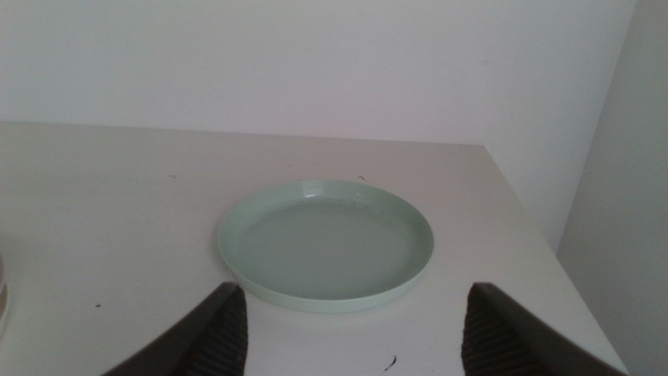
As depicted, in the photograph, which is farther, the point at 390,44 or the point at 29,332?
the point at 390,44

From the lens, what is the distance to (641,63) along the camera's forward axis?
55.4 cm

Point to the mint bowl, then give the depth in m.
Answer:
(326,245), 0.423 m

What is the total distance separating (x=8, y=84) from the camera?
0.62 m

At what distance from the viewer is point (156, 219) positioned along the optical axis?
0.45 m

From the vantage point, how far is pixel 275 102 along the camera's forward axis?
63.1 centimetres

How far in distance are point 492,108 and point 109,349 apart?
52.3 centimetres

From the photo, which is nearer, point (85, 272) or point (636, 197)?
point (85, 272)

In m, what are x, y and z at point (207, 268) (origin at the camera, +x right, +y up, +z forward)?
(-0.105, -0.068, 0.391)

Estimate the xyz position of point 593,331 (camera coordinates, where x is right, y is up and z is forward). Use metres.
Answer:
(0.188, -0.105, 0.344)

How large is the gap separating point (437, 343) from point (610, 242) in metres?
0.40

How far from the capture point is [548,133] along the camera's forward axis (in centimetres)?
64.7

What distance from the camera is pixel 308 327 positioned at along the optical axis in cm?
33.7

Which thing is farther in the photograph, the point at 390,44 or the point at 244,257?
the point at 390,44

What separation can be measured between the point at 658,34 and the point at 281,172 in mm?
450

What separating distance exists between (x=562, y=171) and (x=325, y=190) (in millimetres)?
382

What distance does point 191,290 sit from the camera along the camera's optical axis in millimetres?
365

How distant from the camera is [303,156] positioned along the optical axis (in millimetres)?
595
